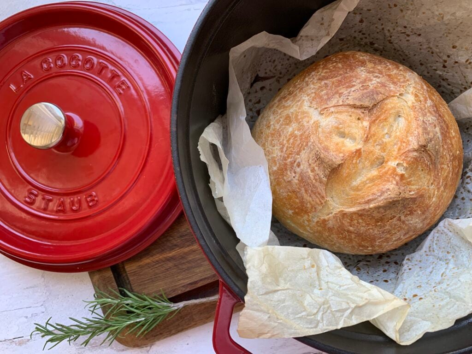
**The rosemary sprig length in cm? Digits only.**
18.5

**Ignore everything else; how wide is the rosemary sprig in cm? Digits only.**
4.5

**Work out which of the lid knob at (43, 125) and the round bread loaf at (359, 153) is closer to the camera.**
round bread loaf

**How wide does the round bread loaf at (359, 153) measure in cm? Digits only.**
16.9

